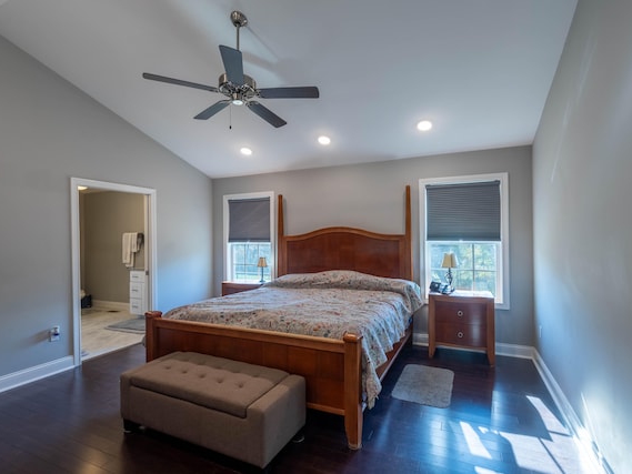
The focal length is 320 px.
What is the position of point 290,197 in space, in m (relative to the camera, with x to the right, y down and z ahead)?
(-0.39, -0.63, 5.07)

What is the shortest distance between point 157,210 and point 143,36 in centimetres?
239

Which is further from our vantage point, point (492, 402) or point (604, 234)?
point (492, 402)

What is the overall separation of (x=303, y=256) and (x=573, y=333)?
3.28 m

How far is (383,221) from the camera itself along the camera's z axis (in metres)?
4.39

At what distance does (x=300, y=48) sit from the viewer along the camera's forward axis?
9.14ft

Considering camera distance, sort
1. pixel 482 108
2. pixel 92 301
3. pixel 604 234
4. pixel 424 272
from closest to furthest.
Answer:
pixel 604 234 → pixel 482 108 → pixel 424 272 → pixel 92 301

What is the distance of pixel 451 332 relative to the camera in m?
3.63

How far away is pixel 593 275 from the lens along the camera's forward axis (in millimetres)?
1900

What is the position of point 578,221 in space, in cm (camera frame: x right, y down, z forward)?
(182, -11, 215)

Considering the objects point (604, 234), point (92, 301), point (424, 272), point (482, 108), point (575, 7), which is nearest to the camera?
point (604, 234)

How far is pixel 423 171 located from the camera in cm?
417

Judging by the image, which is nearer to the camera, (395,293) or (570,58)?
(570,58)

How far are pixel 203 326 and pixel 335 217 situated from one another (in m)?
2.57

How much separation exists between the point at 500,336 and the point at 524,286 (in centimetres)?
67

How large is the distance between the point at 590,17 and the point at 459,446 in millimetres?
2866

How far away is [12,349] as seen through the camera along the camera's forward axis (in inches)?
129

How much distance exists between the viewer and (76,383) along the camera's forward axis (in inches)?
129

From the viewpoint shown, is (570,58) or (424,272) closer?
(570,58)

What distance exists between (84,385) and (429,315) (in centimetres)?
360

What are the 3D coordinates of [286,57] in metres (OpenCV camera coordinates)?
(-0.26, -1.61, 2.90)

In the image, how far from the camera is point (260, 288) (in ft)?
14.3

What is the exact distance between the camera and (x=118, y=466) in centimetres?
202
